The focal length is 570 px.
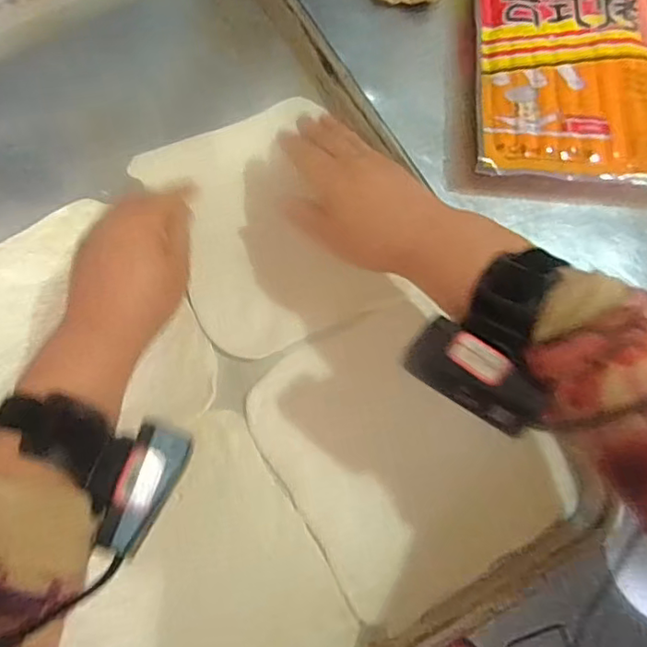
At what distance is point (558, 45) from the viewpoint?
0.525 m

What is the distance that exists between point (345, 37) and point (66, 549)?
506mm

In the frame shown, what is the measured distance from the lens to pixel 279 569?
1.352ft

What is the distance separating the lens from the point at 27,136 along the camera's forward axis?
0.456 m

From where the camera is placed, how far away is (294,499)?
1.374ft

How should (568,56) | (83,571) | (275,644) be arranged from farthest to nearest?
1. (568,56)
2. (275,644)
3. (83,571)

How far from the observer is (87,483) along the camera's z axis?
0.972 ft

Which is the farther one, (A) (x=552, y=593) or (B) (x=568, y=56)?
(A) (x=552, y=593)

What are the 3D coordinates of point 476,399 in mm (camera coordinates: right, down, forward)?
(77, 38, 316)

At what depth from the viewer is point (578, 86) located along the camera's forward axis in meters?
0.521

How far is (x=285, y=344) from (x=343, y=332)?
4.5 centimetres

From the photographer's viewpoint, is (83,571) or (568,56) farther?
(568,56)

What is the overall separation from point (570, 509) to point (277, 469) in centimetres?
20.6

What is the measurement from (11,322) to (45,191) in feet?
0.384

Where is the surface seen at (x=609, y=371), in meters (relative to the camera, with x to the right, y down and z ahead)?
(0.134, 0.021, 0.297)

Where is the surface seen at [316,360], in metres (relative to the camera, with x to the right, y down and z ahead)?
(-0.008, 0.027, 0.440)

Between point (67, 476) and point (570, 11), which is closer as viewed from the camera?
point (67, 476)

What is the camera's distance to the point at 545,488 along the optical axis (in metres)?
0.444

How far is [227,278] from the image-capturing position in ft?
1.461

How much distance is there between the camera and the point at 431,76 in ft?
1.798

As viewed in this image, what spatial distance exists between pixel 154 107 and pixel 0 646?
40.3cm

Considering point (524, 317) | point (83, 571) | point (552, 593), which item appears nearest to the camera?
point (83, 571)

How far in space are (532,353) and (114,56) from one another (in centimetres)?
42.0
